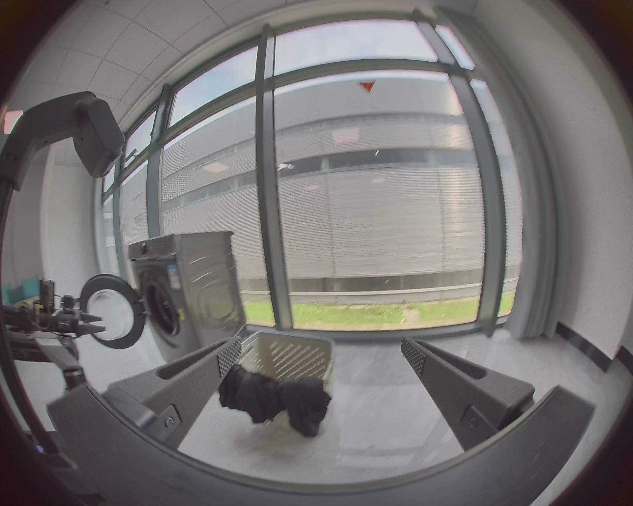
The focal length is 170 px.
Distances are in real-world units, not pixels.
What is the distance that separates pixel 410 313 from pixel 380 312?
0.734ft

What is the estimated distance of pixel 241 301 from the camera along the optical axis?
100.9 cm

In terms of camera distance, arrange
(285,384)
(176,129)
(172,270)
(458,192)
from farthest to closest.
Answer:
(176,129), (458,192), (172,270), (285,384)

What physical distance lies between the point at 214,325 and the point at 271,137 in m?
1.25

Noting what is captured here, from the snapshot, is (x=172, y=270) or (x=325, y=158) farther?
(x=325, y=158)

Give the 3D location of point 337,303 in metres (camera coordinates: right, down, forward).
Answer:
(0.150, 0.371, 1.183)

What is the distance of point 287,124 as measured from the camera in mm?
1072

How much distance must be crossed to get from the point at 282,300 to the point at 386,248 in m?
0.79

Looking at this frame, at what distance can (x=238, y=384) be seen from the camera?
45.3 cm

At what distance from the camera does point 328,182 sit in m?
1.07

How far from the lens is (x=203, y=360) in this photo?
61 millimetres

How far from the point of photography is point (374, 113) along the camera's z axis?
0.93 meters

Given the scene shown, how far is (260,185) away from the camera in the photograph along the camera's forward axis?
3.338 ft

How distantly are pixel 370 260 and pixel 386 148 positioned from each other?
748 mm

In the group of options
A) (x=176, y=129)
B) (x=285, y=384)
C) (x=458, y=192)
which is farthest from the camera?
(x=176, y=129)

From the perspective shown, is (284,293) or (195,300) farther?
(284,293)

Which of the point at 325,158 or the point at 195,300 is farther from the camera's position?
the point at 325,158

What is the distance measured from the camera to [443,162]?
35.05 inches

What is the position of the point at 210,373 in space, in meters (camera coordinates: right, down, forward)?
(-0.051, 0.059, 0.063)

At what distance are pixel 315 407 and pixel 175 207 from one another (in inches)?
77.19

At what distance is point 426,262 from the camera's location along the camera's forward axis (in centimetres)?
101.3

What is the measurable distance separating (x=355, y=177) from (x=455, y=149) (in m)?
0.75

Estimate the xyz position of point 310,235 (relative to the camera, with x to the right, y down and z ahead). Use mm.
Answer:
(-35, -108, 1151)
